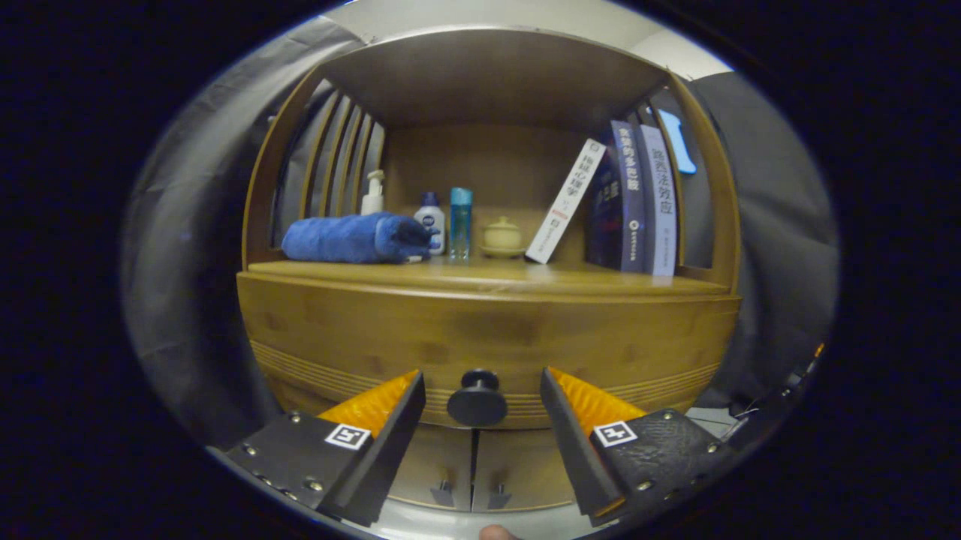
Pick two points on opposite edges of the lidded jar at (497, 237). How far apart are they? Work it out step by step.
Actual size ≈ 7.1 cm
Opposite edges: (483, 237), (522, 237)
Size in the image = 522 - 483 = 39 px
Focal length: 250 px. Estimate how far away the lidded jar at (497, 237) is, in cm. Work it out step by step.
Distance = focal length · actual size / size in the image = 250 · 7.1 / 39 = 45.5 cm
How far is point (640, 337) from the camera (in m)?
0.159
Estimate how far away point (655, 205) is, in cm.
25.3
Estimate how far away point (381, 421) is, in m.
0.087
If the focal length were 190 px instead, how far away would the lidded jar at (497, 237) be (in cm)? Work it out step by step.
Distance = focal length · actual size / size in the image = 190 · 7.1 / 39 = 34.6 cm
